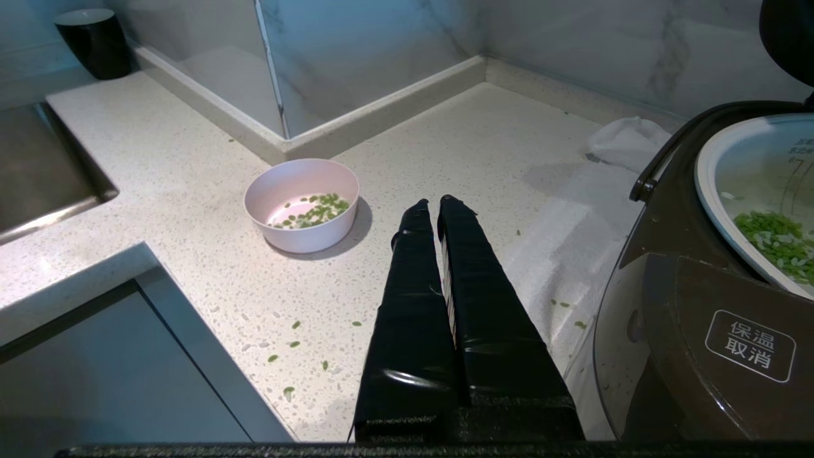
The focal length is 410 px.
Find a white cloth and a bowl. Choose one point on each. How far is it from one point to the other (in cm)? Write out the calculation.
White cloth: at (626, 140), depth: about 50.8 cm
Bowl: at (303, 203), depth: about 47.2 cm
Difference across the image: about 40.6 cm
Depth difference = 50.8 - 47.2 = 3.6 cm
Straight-line distance = sqrt(difference across the image^2 + depth difference^2) = sqrt(40.6^2 + 3.6^2) = 40.8 cm
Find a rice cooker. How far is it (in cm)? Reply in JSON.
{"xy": [711, 331], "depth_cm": 13.1}
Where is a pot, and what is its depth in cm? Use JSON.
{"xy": [757, 190], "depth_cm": 29.7}
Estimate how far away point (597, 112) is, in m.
0.606
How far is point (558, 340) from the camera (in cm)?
33.9
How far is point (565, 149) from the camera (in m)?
0.557
